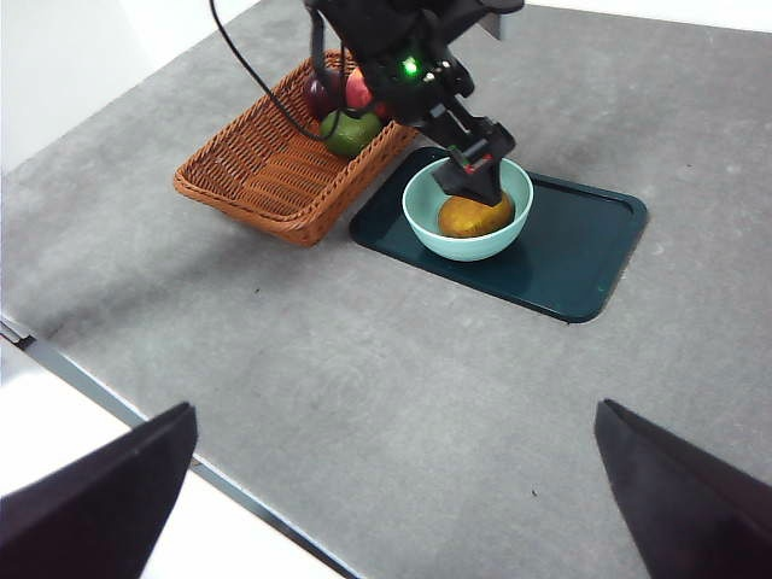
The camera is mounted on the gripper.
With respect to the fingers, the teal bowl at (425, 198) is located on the right.
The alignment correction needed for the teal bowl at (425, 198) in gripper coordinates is 2.9cm to the right and 3.8cm down.
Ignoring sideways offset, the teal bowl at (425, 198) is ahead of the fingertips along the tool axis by 42.0cm.
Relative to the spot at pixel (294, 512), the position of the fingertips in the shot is higher.
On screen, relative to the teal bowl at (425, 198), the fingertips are lower.
